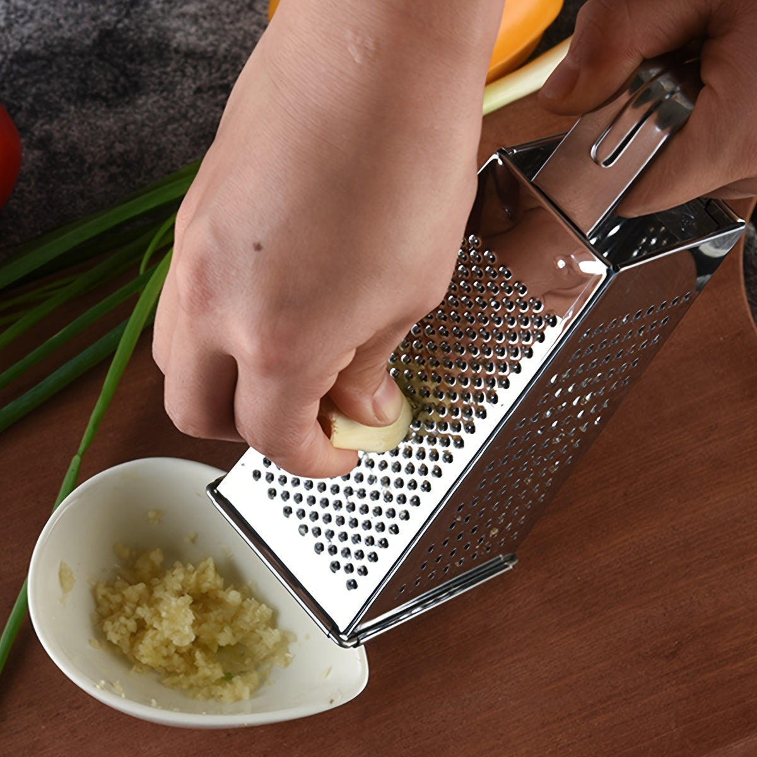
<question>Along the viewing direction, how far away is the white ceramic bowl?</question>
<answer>47.4 centimetres</answer>
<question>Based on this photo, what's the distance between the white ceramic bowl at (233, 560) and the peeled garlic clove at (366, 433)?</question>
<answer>11.1 centimetres</answer>
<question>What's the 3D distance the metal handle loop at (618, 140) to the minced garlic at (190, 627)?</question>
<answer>20.5 centimetres</answer>
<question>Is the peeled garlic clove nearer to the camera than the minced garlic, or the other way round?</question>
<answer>the peeled garlic clove</answer>
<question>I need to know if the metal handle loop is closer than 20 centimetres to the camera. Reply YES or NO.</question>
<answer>NO</answer>
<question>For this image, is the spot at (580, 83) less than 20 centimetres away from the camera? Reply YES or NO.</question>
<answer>NO</answer>
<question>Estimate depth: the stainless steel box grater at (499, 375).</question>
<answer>40.5 centimetres</answer>
